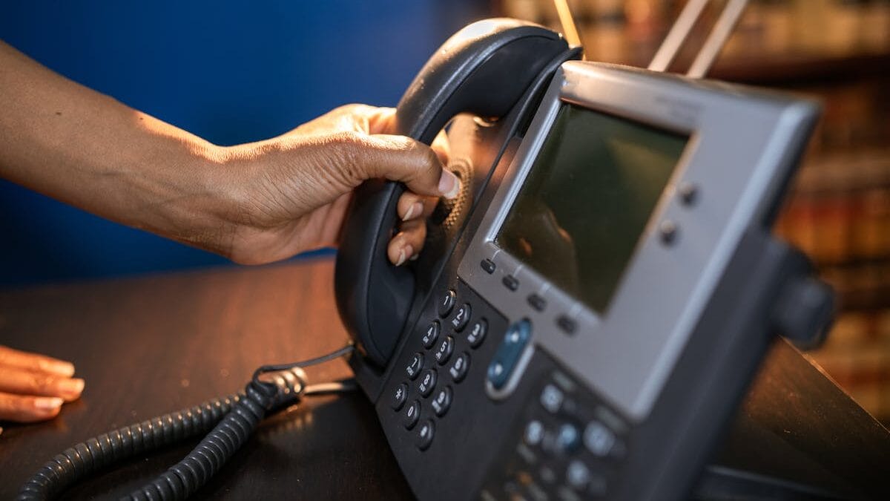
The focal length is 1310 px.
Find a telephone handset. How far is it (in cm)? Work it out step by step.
Location: (420, 118)
Edges: (345, 323), (508, 18)
Size in pixels = √((508 − 345)² + (323 − 18)²) = 346 px
Physical size ≈ 18.5 cm
Distance from the camera = focal length × physical size ÷ size in pixels = 1310 × 18.5 ÷ 346 = 70.0 cm
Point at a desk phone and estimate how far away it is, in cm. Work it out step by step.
Location: (574, 273)
Edges: (428, 497), (699, 80)
Size in pixels = √((699 − 428)² + (497 − 80)²) = 497 px
Physical size ≈ 20.4 cm
Distance from the camera = focal length × physical size ÷ size in pixels = 1310 × 20.4 ÷ 497 = 53.8 cm
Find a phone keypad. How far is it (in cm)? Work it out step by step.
Location: (442, 358)
Edges: (415, 444), (463, 303)
Size in pixels = √((463 − 415)² + (444 − 303)²) = 149 px
Physical size ≈ 7.0 cm
Distance from the camera = focal length × physical size ÷ size in pixels = 1310 × 7.0 ÷ 149 = 61.5 cm
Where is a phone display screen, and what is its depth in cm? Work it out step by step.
Location: (589, 200)
Edges: (548, 279), (632, 120)
Size in pixels = √((632 − 548)² + (279 − 120)²) = 180 px
Physical size ≈ 7.6 cm
Distance from the camera = focal length × physical size ÷ size in pixels = 1310 × 7.6 ÷ 180 = 55.3 cm
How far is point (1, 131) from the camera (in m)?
0.751
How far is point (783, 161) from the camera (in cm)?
45.8
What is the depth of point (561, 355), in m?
0.519
